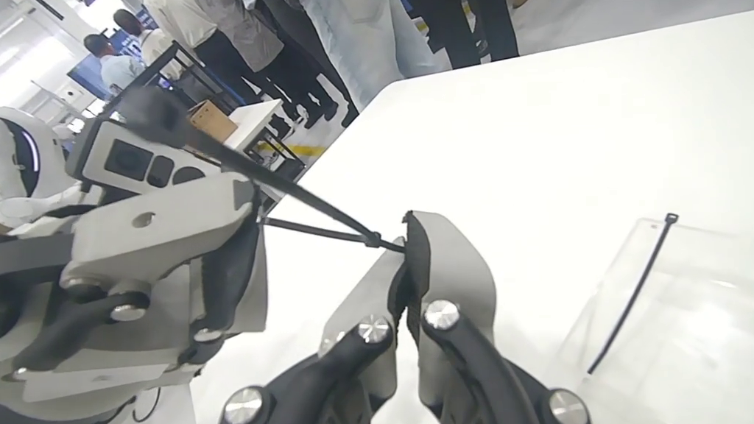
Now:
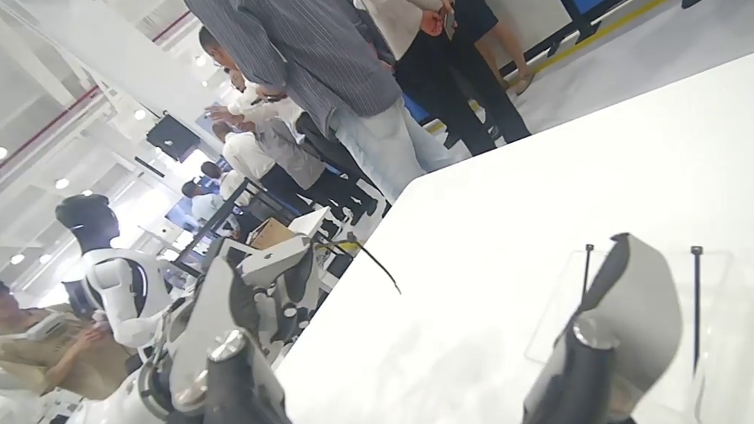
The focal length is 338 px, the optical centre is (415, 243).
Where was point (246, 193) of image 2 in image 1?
[176, 63]
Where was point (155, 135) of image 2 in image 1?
out of view
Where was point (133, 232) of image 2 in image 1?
[24, 88]
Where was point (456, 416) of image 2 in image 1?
hidden
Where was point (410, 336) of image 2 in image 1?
hidden
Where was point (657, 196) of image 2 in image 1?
[751, 159]
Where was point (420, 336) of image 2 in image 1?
hidden
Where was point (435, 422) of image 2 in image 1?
[400, 400]
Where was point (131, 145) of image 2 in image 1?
out of view
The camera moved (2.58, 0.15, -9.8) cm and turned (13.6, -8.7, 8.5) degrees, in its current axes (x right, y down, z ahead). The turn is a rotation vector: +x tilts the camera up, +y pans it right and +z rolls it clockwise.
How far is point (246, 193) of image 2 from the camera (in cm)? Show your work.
Same point in image 1: (176, 63)
Lens distortion: too large to triangulate
Estimated depth ≈ 280.2 cm
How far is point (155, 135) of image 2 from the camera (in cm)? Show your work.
Same point in image 1: out of view, so can't triangulate
Estimated depth ≈ 357.0 cm
